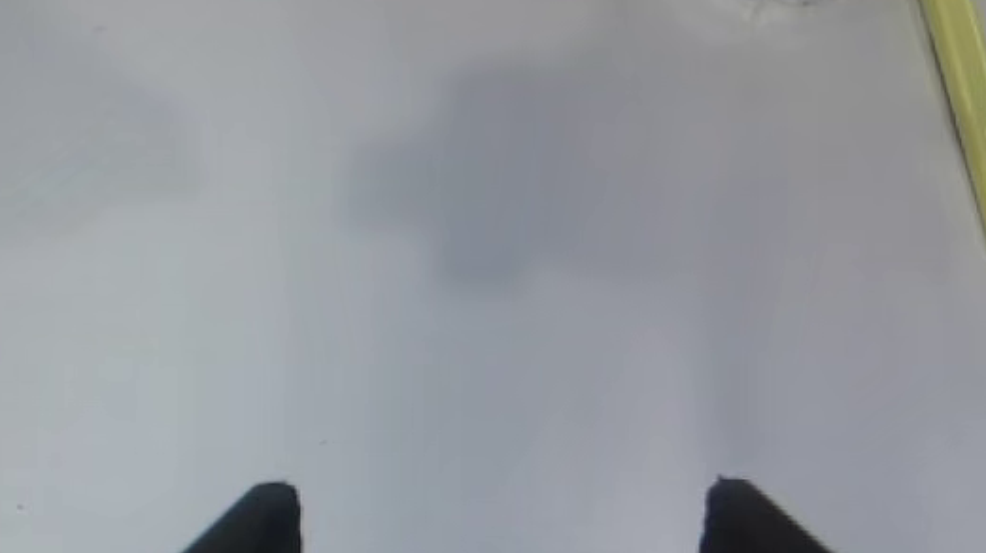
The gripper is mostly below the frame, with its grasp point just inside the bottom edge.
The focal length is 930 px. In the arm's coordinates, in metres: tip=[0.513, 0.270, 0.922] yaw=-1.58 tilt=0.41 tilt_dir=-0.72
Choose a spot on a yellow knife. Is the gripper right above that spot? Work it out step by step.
Yellow knife: at (975, 108)
Where the gripper would land: (359, 388)
Error right in the picture ≈ 0.189 m
Error up in the picture ≈ 0.084 m
Picture right, in the arm's axes = (cos(yaw), sin(yaw)) = (cos(-1.58), sin(-1.58)) = (-0.009, -1.000)
Picture up, in the arm's axes = (-sin(yaw), cos(yaw)) = (1.000, -0.009)
Move = error right * picture right + error up * picture up = 0.189 * (-0.009, -1.000) + 0.084 * (1.000, -0.009) = (0.082, -0.190) m
Goal = tip + move = (0.513, 0.270) + (0.082, -0.190) = (0.595, 0.080) m
Distance to move = sqrt(0.082^2 + (-0.190)^2) = 0.207 m
Lined up (within 0.02 m)? 0.207 >= 0.02, so no
